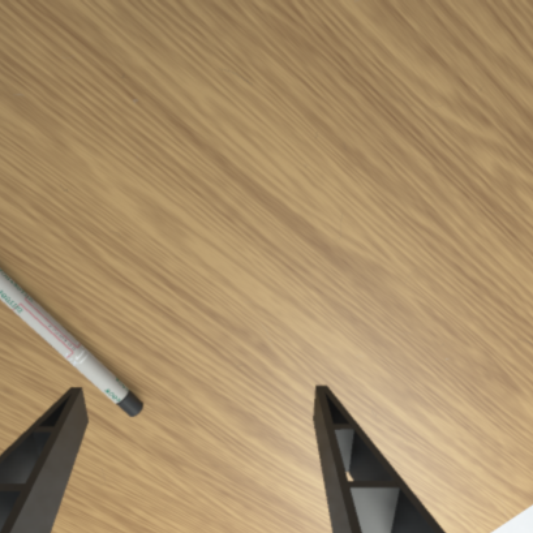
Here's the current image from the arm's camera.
State the gripper-frame displacement from the fingertips to pixel (327, 71).
Answer:
46 millimetres right / 90 millimetres up / 85 millimetres forward.
the pen less than 220 millimetres from the end effector fingertips
(yes/no)
Answer:
Yes.
